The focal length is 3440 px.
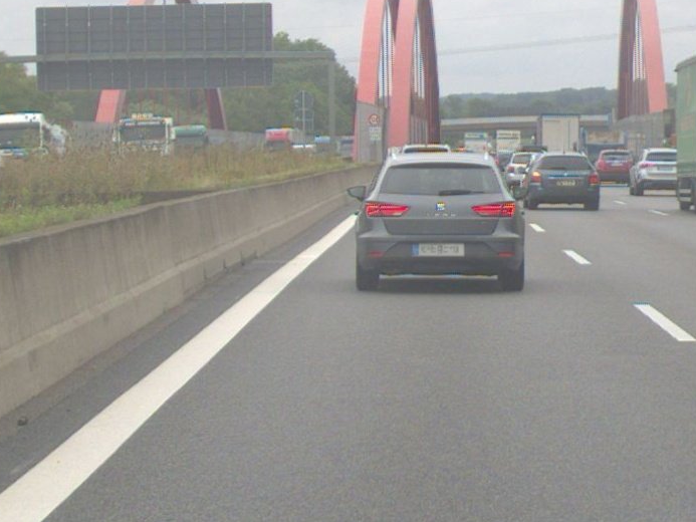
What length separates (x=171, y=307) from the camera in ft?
92.4

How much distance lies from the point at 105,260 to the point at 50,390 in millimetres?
4543

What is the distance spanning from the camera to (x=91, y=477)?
15.6 metres

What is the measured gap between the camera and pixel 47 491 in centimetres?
1498

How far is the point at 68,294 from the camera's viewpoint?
2191 cm

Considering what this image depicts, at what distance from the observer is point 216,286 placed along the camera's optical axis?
108ft

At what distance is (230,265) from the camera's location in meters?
35.5

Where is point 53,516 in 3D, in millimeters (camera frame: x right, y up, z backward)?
(-1192, -1028, -14006)

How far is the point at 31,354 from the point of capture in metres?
19.7

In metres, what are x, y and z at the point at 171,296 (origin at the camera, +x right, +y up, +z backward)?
(-1.44, -0.29, -28.16)

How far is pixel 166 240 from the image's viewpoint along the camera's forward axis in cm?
2928

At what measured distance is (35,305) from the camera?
66.2 feet

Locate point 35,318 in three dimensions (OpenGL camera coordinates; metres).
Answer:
(-1.82, -0.33, -20.15)
